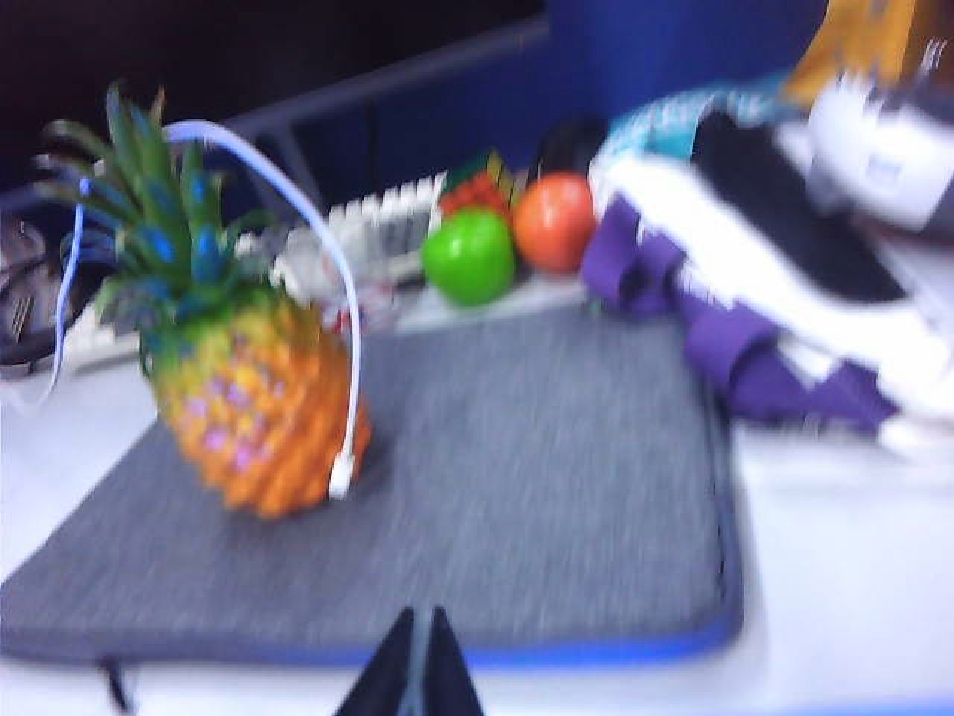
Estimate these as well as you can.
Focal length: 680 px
Measure the width of the green ball located at column 470, row 254 from the image. 7.8 centimetres.
Estimate the camera's range to the green ball located at column 470, row 254. 54.6 centimetres.
Please tell me the depth of the gray bag as seen from the camera. 34.0 centimetres.
When you look at this picture and think about how far things are from the camera, which would you say is nearer, the red ball located at column 555, row 223 or the pineapple? The pineapple.
How long would a straight line from the pineapple located at column 255, row 388 to the green ball located at column 470, row 254 be? 24.8 centimetres.
Can you estimate how far the red ball located at column 555, row 223 is from the gray bag located at column 537, row 478? 26.0 centimetres.
